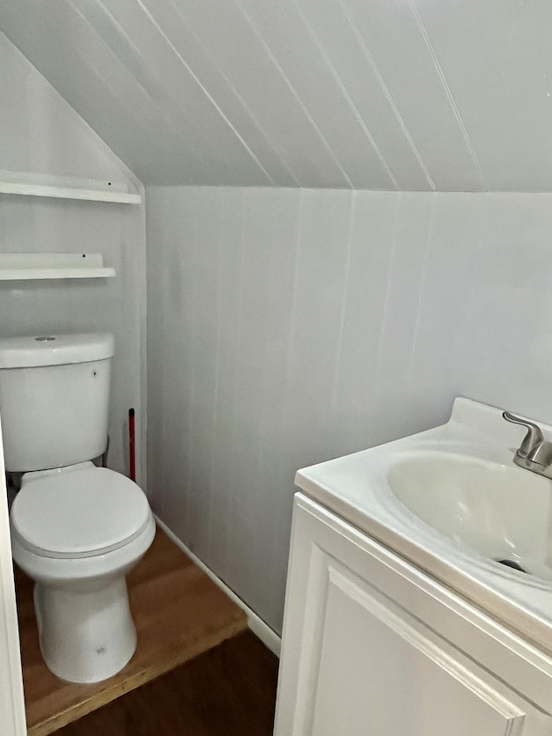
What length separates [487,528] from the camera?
1.12m

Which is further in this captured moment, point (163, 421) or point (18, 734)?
point (163, 421)

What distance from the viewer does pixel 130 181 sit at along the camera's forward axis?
2074 mm

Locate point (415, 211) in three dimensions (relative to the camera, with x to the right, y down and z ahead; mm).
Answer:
(304, -342, 1264)

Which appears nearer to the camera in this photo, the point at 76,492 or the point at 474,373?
the point at 474,373

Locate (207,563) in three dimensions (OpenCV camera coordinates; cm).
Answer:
(-25, 71, 210)

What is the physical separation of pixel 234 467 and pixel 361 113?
115 centimetres

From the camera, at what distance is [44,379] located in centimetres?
178

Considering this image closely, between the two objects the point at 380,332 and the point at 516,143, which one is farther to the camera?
the point at 380,332

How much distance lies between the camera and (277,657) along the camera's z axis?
1.78m

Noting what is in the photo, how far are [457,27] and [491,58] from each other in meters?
0.07

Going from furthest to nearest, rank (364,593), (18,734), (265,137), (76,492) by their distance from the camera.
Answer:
(76,492), (265,137), (18,734), (364,593)

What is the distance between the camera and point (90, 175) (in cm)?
198

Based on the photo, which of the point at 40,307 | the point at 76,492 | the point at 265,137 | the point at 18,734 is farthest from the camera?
the point at 40,307

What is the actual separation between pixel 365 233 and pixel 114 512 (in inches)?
39.7

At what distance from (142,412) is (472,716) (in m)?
1.80

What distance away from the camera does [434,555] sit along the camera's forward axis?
810mm

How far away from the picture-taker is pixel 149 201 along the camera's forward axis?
210 centimetres

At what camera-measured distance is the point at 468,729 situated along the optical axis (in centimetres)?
79

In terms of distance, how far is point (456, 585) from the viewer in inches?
31.1

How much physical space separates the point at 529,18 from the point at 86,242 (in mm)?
1601

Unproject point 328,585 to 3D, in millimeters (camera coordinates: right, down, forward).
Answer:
(92, 379, 1007)

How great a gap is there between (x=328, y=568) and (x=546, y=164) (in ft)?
2.61
